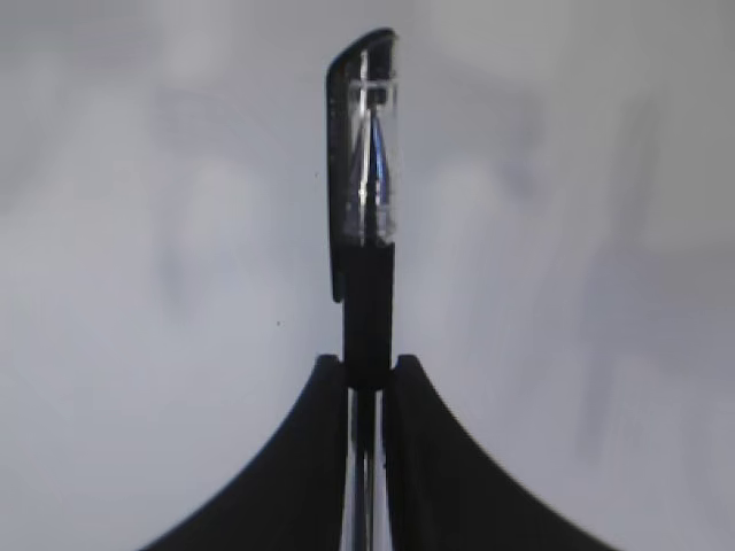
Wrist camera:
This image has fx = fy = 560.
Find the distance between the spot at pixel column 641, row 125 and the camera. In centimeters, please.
24.1

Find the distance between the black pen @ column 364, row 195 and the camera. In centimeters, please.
9.8

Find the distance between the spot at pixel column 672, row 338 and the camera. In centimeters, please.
24.9

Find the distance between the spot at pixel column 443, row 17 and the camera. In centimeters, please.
23.8

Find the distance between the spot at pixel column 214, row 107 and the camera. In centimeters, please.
24.5

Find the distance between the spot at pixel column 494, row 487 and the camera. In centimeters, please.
7.2

